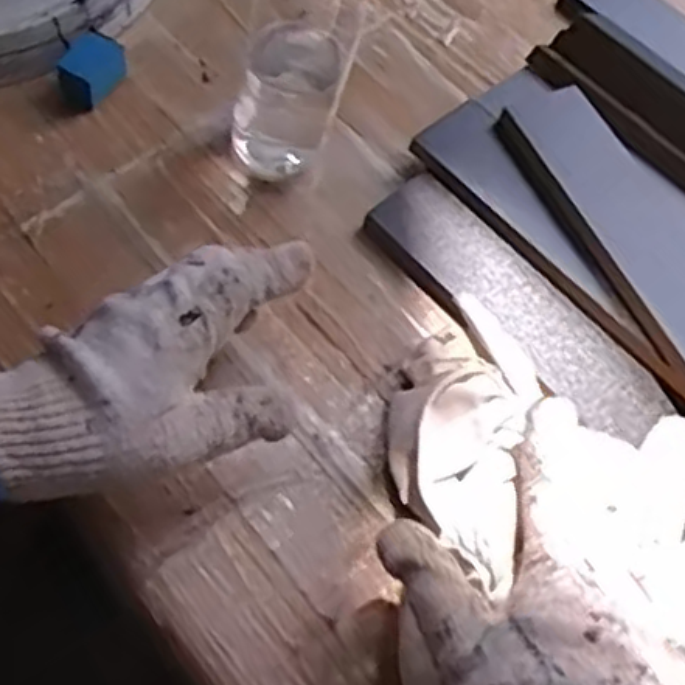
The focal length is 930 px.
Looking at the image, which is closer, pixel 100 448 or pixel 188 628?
pixel 100 448

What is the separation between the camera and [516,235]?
1.729 feet

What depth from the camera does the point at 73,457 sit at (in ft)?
1.19

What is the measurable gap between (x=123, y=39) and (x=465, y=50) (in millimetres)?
226

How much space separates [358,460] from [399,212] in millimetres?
138

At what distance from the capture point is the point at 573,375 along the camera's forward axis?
1.615 feet

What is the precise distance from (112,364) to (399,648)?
176 millimetres

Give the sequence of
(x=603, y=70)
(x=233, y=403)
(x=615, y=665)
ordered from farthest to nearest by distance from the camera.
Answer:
(x=603, y=70)
(x=233, y=403)
(x=615, y=665)

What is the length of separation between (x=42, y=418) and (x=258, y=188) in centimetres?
22.1

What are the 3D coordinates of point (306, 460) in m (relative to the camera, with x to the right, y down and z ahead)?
(-0.018, 0.054, 0.463)

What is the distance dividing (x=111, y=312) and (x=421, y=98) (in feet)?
0.98

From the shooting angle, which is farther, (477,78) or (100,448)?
(477,78)

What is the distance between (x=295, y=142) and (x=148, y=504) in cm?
21.7

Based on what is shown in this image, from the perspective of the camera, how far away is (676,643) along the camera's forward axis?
1.188 ft

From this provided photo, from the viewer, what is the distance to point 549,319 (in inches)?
20.03

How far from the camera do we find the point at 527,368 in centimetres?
47.1

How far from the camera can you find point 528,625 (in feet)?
1.17

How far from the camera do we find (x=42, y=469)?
362mm

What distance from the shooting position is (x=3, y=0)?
0.53 m

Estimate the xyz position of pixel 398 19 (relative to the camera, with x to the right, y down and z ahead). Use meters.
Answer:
(0.038, -0.217, 0.608)

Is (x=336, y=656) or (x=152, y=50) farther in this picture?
(x=152, y=50)

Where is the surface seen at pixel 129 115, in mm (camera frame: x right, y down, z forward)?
(-126, -134, 531)

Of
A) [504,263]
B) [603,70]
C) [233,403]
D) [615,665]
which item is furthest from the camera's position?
[603,70]
